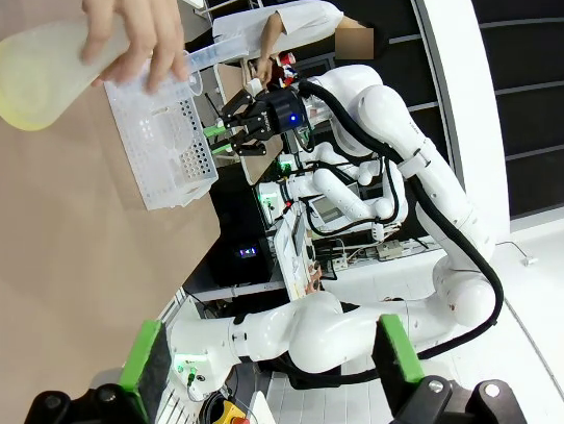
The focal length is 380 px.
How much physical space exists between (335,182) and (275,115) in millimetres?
1245

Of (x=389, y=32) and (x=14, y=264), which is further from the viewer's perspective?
(x=389, y=32)

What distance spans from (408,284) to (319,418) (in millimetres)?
1873

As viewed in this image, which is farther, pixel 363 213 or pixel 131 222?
pixel 363 213

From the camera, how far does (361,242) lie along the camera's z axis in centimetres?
456.2

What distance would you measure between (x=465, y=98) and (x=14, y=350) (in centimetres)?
464.7

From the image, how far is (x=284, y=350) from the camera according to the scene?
0.803 meters

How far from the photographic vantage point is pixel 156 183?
60.6 cm

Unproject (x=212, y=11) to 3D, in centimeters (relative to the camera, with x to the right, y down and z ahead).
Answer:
(-86.3, -253.8, 426.4)

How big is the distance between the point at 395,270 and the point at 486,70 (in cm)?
265.3

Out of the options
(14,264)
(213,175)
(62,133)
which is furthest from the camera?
(213,175)

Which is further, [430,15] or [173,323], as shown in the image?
[430,15]

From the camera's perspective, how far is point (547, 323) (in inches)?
108.71

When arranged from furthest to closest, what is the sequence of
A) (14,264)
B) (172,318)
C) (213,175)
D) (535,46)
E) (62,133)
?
(535,46), (172,318), (213,175), (62,133), (14,264)

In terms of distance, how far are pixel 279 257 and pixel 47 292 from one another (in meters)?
1.597

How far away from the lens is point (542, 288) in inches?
126.75

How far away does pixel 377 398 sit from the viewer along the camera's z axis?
2732 millimetres

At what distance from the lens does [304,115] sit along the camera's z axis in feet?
2.190

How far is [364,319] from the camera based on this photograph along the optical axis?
73.5 centimetres

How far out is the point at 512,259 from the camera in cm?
386.1

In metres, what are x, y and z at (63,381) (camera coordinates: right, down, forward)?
(-0.249, 0.193, 0.350)

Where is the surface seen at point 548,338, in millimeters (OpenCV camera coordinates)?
(2368, 1089, 2601)

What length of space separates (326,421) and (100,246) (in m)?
2.762
